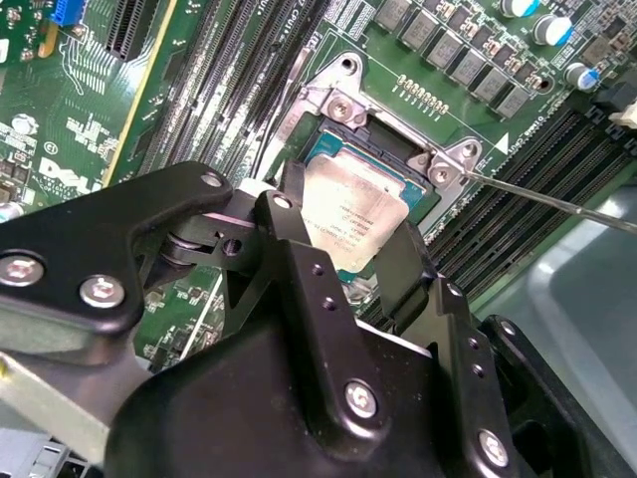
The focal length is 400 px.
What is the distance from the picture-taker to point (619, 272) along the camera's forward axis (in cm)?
14.9

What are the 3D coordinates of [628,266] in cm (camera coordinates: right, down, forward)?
(11.8, 1.2, 14.8)

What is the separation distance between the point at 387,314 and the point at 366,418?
8.0 centimetres

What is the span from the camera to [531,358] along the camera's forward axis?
108 millimetres

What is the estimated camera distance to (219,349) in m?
0.069

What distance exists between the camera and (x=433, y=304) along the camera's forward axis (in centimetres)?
11.8

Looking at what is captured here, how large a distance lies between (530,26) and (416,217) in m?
0.078

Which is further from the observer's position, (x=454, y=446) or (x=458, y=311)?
(x=458, y=311)

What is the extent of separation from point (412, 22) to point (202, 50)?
2.74 inches

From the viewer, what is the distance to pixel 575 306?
0.517ft

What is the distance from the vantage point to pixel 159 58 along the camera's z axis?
0.359ft

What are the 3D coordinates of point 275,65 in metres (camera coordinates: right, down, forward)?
(-0.014, -0.059, 0.135)

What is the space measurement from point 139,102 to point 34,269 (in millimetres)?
69

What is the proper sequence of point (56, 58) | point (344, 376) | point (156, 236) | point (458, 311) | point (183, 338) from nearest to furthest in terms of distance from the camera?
point (344, 376) < point (156, 236) < point (458, 311) < point (56, 58) < point (183, 338)

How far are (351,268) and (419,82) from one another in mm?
77

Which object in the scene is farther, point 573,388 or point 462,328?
point 573,388

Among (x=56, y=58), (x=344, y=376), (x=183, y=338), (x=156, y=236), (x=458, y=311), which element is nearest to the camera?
(x=344, y=376)

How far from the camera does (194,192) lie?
100mm

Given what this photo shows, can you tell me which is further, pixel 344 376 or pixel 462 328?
pixel 462 328

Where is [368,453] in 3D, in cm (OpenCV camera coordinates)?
(0.8, 3.4, 6.1)

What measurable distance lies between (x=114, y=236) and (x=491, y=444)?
0.079 metres

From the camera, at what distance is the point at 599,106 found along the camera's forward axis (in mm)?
130

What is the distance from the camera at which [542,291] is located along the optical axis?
173 mm
